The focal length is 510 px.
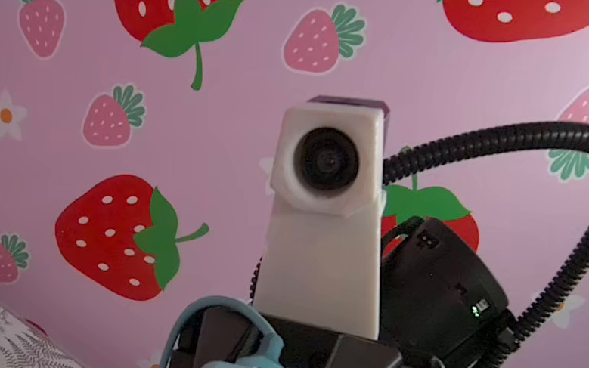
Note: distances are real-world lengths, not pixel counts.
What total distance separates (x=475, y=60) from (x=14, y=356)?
656 mm

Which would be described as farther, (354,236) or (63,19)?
(63,19)

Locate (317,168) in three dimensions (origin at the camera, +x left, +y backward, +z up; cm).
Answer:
(-0.7, -18.4, 0.3)

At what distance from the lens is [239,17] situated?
660 mm

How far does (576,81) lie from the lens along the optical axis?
0.658 metres

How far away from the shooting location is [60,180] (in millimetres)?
693

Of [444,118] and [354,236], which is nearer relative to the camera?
[354,236]

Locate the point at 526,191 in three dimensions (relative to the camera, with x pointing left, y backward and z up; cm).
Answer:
(-27.7, -67.6, -1.7)

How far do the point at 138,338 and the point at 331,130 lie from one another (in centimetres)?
63.3

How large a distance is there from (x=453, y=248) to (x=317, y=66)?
43.8 cm

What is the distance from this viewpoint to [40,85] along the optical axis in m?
0.679

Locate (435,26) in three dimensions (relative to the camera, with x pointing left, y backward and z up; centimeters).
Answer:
(-15.5, -65.4, 16.0)

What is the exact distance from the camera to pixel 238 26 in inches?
26.05

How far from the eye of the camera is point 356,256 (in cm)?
18.3

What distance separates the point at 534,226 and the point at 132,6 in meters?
0.563

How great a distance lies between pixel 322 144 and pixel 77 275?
0.637 meters

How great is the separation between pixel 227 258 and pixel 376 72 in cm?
28.9

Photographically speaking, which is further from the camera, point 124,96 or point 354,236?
point 124,96

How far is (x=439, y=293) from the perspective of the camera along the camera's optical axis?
25.0 centimetres

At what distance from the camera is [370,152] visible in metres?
0.179

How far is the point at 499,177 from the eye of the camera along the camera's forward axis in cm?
67.4
